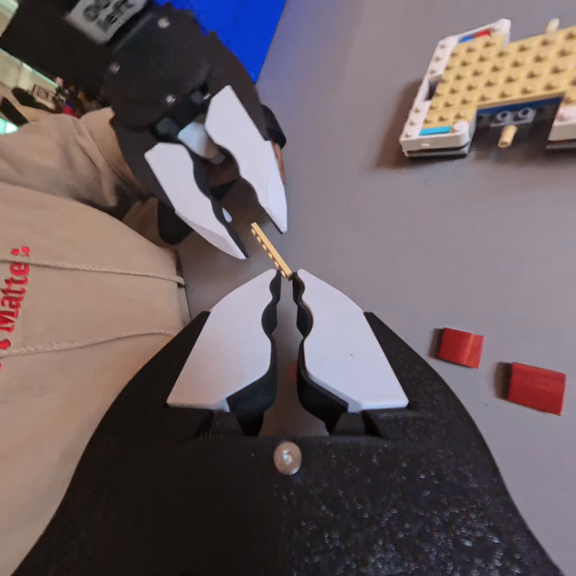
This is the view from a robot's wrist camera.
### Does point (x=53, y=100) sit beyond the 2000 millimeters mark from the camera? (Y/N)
Y

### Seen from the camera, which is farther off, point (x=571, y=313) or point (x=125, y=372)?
point (x=125, y=372)

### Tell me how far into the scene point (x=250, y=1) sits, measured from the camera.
269 millimeters

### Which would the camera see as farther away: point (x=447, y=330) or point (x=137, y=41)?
point (x=137, y=41)

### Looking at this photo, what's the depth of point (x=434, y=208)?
146 millimeters

